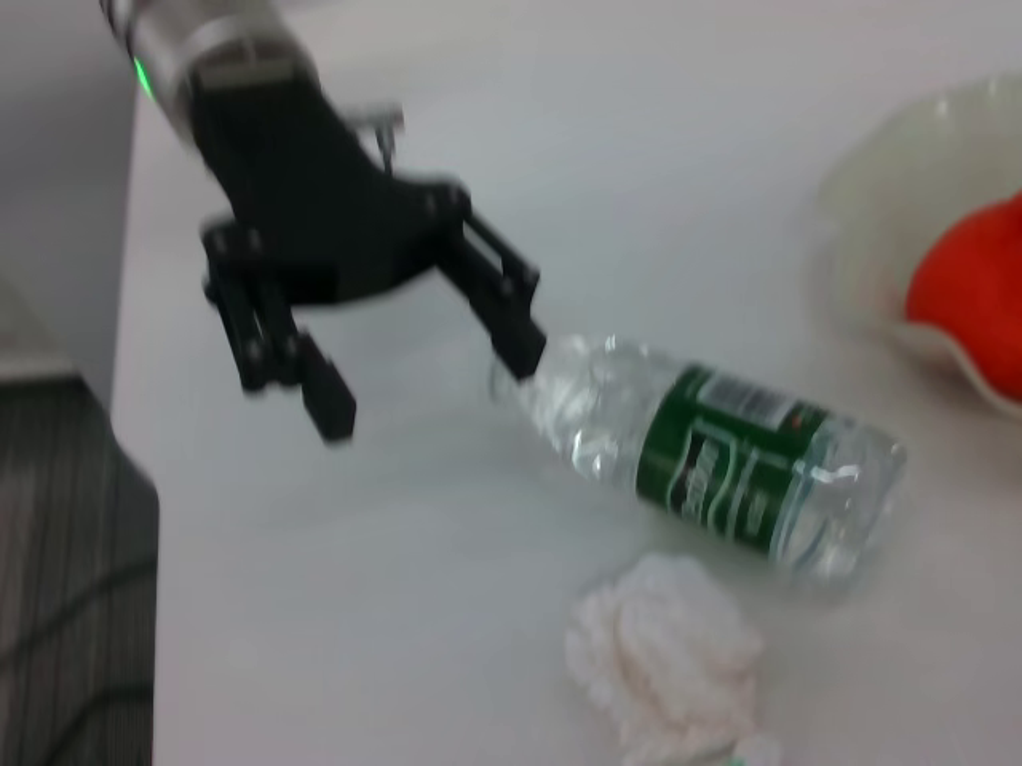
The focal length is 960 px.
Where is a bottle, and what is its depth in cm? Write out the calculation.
Position in the image: (778, 474)
Opposite edges: (660, 504), (721, 374)
Apparent span = √((721 − 660)² + (504 − 374)²) = 144 px
True span ≈ 5.3 cm
Distance from the camera = focal length × true span / apparent span = 960 × 5.3 / 144 = 35.3 cm
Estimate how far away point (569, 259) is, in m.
0.498
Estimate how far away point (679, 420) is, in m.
0.345
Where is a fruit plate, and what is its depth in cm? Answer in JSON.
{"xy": [942, 158], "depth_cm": 44.8}
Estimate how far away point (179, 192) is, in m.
0.580
